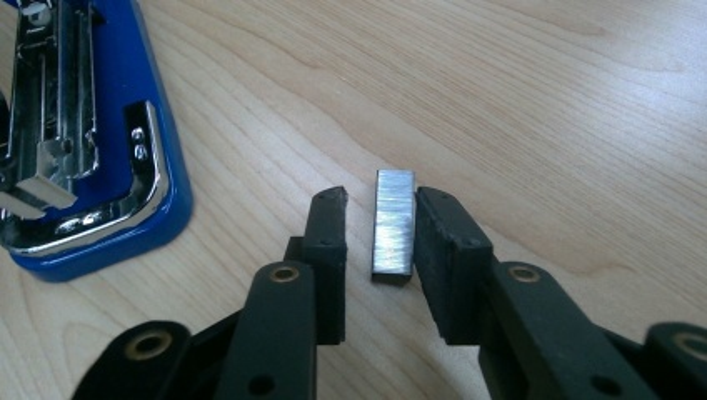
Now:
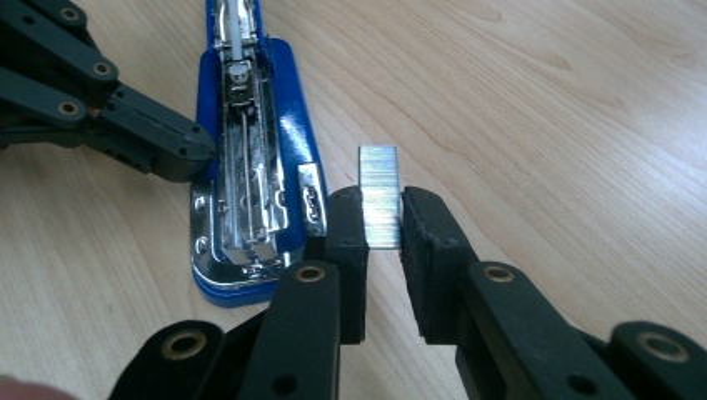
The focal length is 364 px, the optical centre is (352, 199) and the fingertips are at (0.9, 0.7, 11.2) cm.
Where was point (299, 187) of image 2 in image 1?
[124, 129]
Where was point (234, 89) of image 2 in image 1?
[30, 31]
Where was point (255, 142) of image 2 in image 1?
[58, 84]
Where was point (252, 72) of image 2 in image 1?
[57, 12]
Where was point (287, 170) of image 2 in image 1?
[106, 111]
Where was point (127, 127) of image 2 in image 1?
out of view
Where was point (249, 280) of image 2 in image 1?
[64, 239]
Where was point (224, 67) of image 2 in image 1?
[20, 9]
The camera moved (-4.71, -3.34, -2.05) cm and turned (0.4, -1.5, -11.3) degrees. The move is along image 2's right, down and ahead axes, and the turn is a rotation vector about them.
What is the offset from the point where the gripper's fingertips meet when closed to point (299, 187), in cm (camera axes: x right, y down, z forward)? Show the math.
Same point in image 1: (124, 129)
Lens distortion: small
Corrected for the turn = (124, 129) rotated by (-0.4, 1.5, 11.3) degrees = (155, 91)
Shift in x = 155 - 299 = -144 px
Pixels from centre = 155 - 352 = -197 px
Depth = (focal length * move right - pixels from centre * move ahead) / shift = (364 * (-4.71) - (-197) * (-2.05)) / (-144) = (-1714.44 - 403.85) / (-144) = -2118.29 / (-144) = 14.7 cm
Right of the camera = (x - centre x) * depth / focal length = (299 - 352) * 14.7 / 364 = -2.1 cm
Down from the camera = (y - centre y) * depth / focal length = (187 - 199) * 14.7 / 364 = -0.5 cm
Offset = (right, down, depth) - fingertips = (-2.1, -0.5, 14.7) - (0.9, 0.7, 11.2) = (-3.0, -1.2, 3.5) cm
If I closed now, would that point be between the fingertips? no
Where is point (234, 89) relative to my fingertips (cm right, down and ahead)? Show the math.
Same point in image 1: (30, 31)
Lens distortion: small
Corrected for the turn = (30, 31) rotated by (-0.4, 1.5, 11.3) degrees = (85, -20)
Shift in x = 85 - 234 = -149 px
Pixels from centre = 85 - 352 = -267 px
Depth = (focal length * move right - pixels from centre * move ahead) / shift = (364 * (-4.71) - (-267) * (-2.05)) / (-149) = (-1714.44 - 547.35) / (-149) = -2261.79 / (-149) = 15.2 cm
Right of the camera = (x - centre x) * depth / focal length = (234 - 352) * 15.2 / 364 = -4.9 cm
Down from the camera = (y - centre y) * depth / focal length = (89 - 199) * 15.2 / 364 = -4.6 cm
Offset = (right, down, depth) - fingertips = (-4.9, -4.6, 15.2) - (0.9, 0.7, 11.2) = (-5.8, -5.3, 4.0) cm
If I closed now, would that point be between the fingertips? no
